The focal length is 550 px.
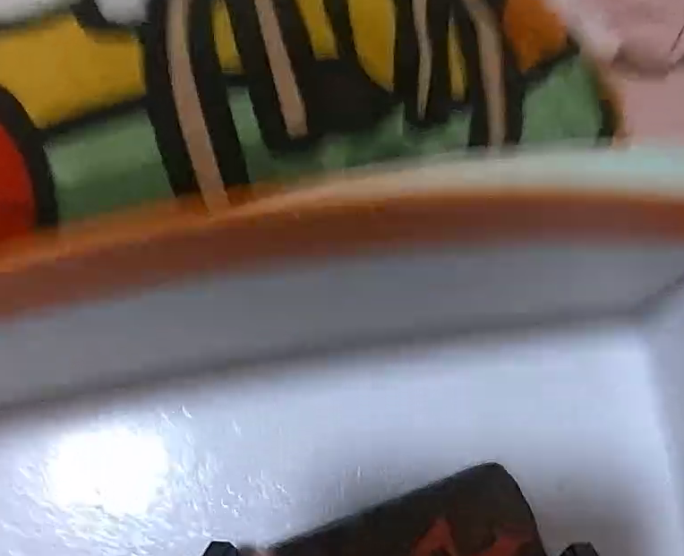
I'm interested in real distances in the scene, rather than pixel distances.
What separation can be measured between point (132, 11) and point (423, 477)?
156 millimetres

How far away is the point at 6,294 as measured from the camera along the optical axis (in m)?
0.078

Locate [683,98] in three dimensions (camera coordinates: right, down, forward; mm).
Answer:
(352, -216, 493)

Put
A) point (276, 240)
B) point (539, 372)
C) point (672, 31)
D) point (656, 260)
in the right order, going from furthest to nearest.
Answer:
point (672, 31) → point (539, 372) → point (656, 260) → point (276, 240)

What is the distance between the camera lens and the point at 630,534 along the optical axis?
0.398 ft

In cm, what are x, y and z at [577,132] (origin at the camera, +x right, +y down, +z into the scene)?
(8.4, -5.8, 18.7)

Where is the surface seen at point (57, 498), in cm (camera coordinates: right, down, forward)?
(-7.3, 5.0, 11.7)

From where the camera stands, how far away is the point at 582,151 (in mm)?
185

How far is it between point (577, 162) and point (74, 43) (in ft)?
0.550

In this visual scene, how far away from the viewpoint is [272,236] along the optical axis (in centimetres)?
8.4

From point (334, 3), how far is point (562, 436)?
14.3cm

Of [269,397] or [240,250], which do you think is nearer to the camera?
[240,250]

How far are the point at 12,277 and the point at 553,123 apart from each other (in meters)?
0.174

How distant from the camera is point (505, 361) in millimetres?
140

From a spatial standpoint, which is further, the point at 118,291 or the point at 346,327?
the point at 346,327

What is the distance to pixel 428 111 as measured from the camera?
0.560 feet

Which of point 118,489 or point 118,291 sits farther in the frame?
point 118,489

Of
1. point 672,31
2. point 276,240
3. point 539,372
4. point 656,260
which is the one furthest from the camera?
point 672,31

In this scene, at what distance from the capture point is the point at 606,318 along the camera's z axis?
0.145 meters

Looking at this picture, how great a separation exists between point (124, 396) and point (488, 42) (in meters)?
0.154

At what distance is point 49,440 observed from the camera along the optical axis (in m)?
0.123

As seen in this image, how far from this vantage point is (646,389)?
0.140 m

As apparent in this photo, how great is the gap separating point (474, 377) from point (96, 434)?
9.7cm
